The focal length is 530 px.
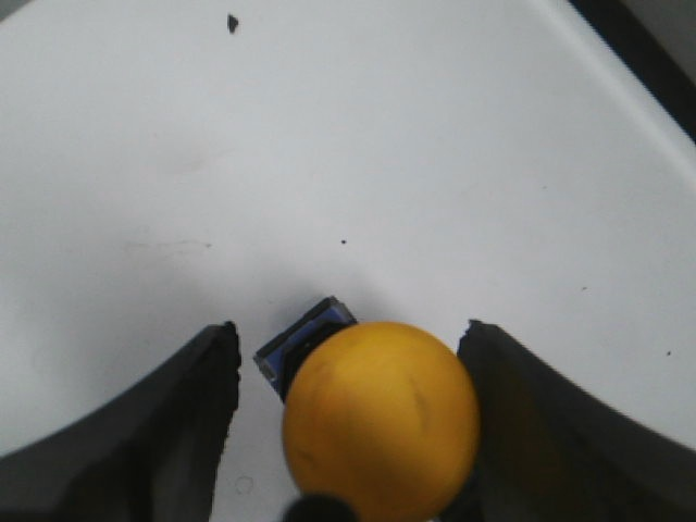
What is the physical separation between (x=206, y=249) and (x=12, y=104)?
0.227ft

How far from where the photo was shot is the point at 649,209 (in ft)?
0.705

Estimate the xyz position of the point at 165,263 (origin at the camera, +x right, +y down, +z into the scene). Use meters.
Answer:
(-0.056, 0.008, 0.163)

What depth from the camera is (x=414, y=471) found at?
9.8cm

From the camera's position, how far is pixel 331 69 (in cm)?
18.6

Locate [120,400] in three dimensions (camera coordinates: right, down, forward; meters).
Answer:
(-0.037, 0.026, 0.086)

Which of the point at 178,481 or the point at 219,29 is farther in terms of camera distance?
the point at 219,29

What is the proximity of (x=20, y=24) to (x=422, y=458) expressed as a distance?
0.540 ft

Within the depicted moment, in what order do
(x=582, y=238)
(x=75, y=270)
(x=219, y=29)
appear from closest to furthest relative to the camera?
1. (x=75, y=270)
2. (x=219, y=29)
3. (x=582, y=238)

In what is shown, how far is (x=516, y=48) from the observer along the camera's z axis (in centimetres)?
20.7

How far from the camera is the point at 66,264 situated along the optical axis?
0.156 metres

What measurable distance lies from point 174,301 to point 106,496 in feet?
0.328

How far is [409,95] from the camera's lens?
0.631ft

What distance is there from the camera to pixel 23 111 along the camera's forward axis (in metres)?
0.157

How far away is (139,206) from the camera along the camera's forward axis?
0.534ft

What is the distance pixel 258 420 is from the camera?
165 millimetres

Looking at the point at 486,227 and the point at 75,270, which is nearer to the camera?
the point at 75,270

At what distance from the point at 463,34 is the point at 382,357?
0.146m

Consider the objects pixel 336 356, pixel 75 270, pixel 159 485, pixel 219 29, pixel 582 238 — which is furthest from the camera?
pixel 582 238

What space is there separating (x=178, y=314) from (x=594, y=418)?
4.73 inches

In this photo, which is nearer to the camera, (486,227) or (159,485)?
(159,485)

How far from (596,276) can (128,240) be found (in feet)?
0.546

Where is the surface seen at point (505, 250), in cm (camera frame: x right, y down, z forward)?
(5.7, 0.5, 19.5)
